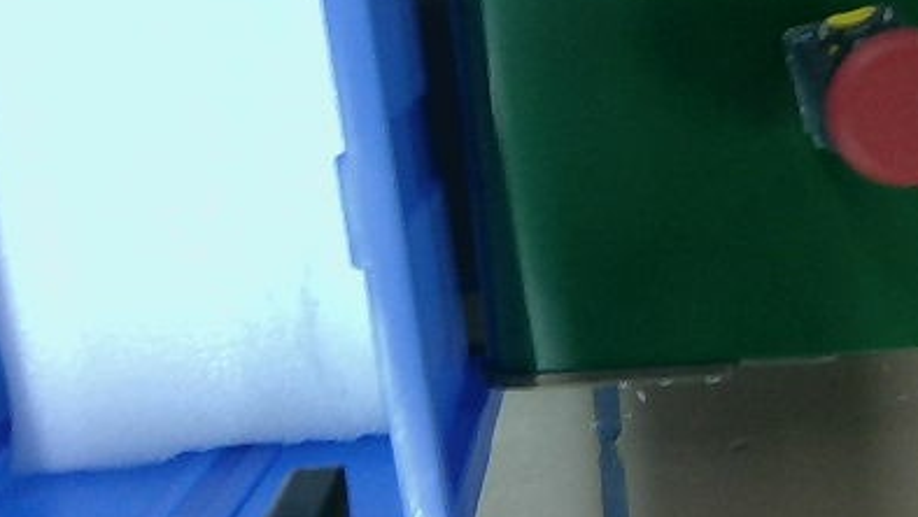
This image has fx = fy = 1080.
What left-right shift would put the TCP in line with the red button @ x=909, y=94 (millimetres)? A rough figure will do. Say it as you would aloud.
Seventy-three millimetres to the right
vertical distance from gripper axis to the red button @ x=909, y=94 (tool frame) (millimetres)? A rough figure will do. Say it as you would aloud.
Forty-four millimetres up
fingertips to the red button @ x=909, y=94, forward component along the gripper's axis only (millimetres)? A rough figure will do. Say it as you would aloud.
One hundred thirty-four millimetres
